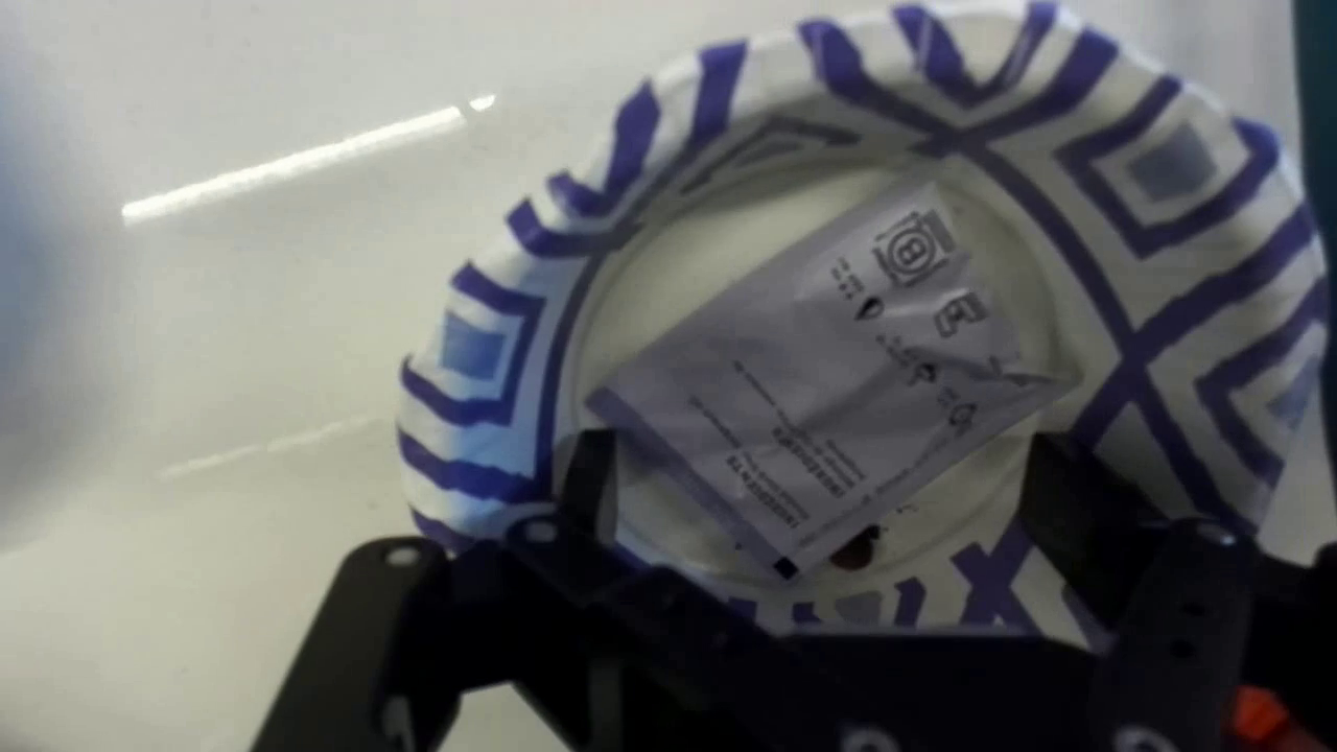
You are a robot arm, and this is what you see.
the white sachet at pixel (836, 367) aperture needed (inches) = 2.8
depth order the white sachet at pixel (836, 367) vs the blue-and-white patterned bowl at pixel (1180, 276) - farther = white sachet
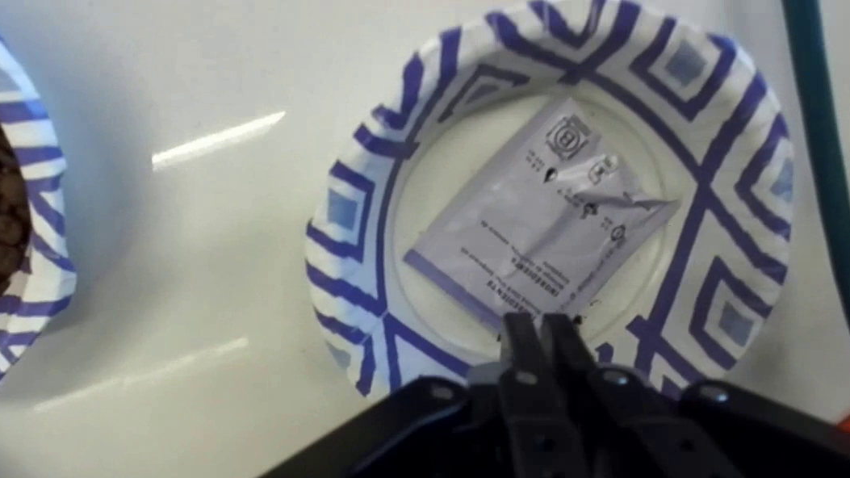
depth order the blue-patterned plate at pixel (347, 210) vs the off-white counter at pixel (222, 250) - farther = off-white counter
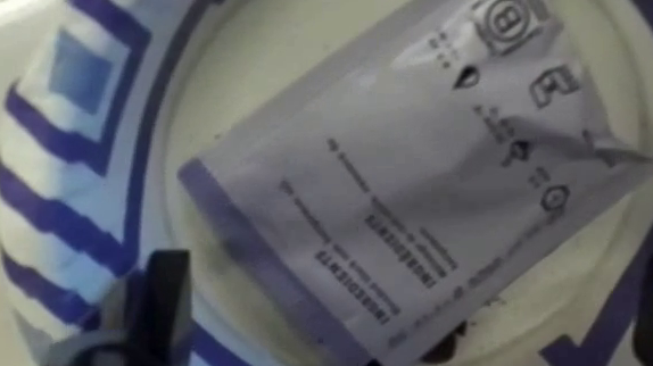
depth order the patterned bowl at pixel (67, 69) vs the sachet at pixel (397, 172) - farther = sachet
